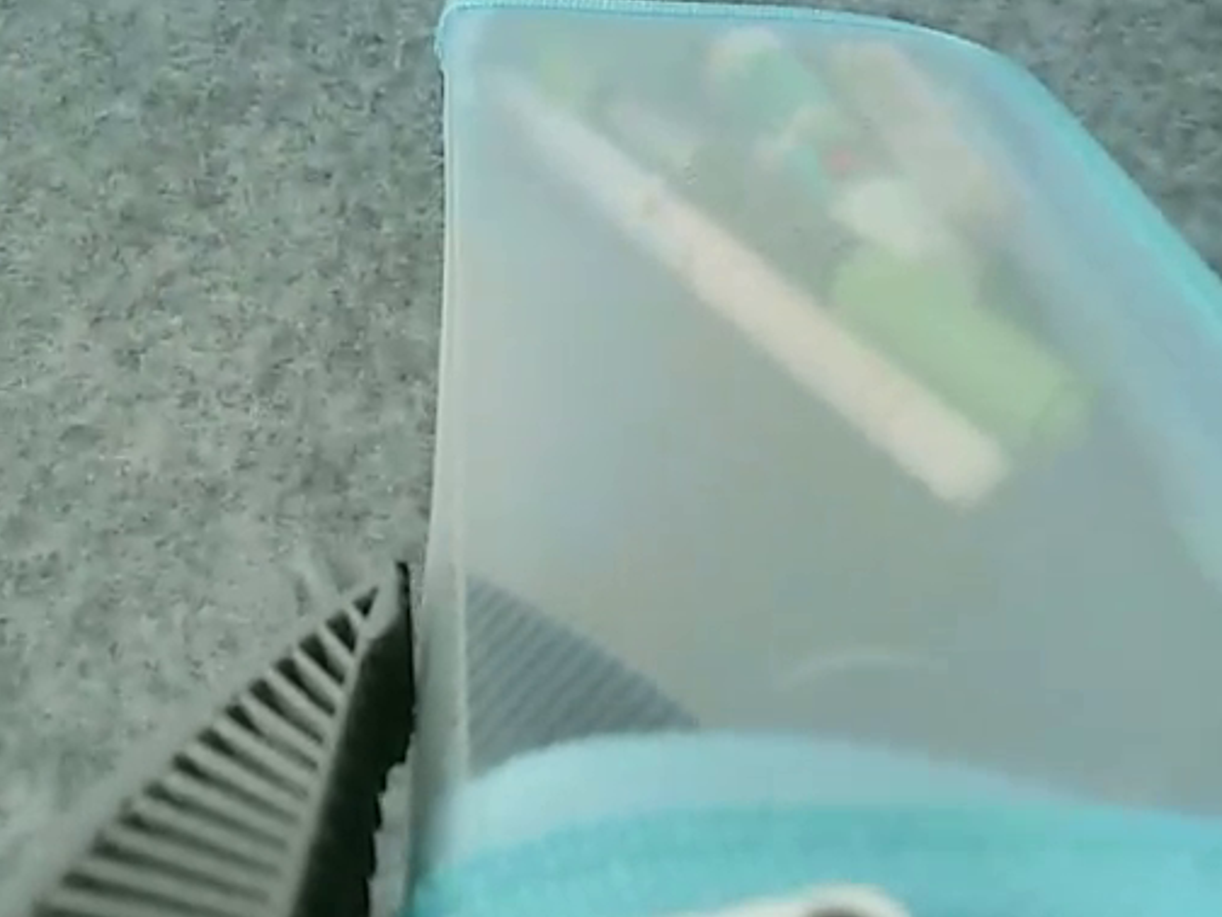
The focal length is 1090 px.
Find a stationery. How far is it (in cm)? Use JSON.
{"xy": [832, 338], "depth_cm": 18.3}
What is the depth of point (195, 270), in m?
0.234
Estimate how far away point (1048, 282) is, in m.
0.190
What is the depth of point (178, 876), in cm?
7.7
